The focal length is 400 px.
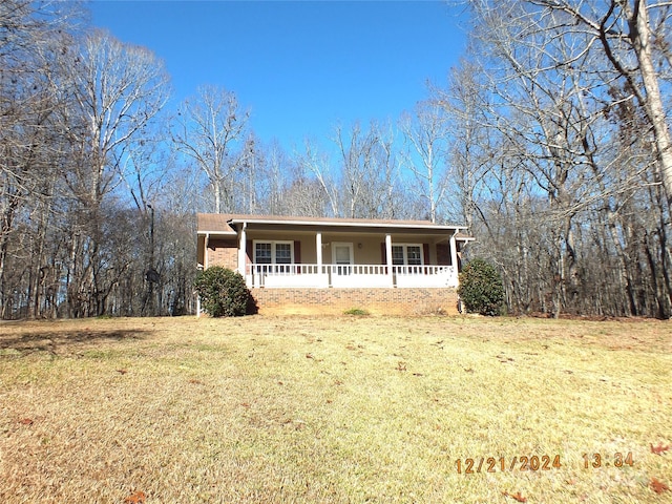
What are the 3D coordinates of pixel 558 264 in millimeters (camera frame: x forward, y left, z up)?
(20641, -11391, -619)

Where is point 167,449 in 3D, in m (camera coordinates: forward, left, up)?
(3.36, 1.41, -1.65)

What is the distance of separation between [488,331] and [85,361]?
8350 millimetres

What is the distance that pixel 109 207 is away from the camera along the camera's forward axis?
2130cm

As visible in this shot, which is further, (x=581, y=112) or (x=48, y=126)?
(x=581, y=112)

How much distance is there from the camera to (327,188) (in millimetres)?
29672

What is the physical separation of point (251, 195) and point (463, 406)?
87.8 feet

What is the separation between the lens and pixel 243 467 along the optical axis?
10.5 feet

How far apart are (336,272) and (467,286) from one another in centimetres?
507

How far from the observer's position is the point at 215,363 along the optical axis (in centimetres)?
617

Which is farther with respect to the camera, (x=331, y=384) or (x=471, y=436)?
(x=331, y=384)

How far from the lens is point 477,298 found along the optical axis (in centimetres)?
1511

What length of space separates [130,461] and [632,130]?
12.3 metres

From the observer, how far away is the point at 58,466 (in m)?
2.97

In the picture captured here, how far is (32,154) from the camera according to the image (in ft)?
23.9

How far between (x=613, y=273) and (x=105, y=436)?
26798 mm

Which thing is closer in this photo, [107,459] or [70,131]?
[107,459]

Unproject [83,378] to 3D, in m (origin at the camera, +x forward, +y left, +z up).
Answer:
(4.99, 3.13, -1.57)

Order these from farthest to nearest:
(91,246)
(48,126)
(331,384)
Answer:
1. (91,246)
2. (48,126)
3. (331,384)

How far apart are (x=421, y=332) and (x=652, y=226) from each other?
43.6ft

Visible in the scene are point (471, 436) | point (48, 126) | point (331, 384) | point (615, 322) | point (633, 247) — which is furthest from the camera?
point (633, 247)

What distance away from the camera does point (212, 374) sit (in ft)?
18.3

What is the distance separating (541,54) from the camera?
1345 cm
